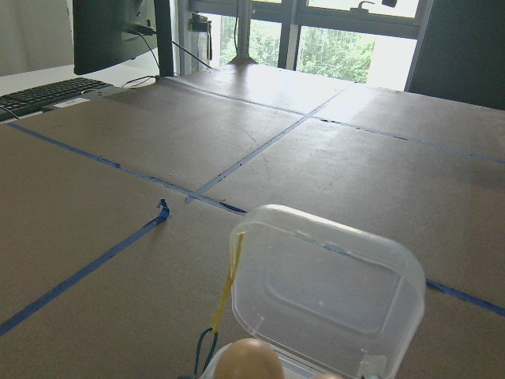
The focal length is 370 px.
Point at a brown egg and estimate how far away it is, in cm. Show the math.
Position in the image: (249, 358)
Edges: (219, 358), (278, 358)
Size in pixels = 278 - 219 = 59 px
Actual size ~ 3.4 cm
Distance from the camera = focal length * actual size / size in pixels = 370 * 3.4 / 59 = 21.3 cm
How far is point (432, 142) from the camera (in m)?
0.711
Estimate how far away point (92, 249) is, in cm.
36.5
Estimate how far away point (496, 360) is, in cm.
28.7
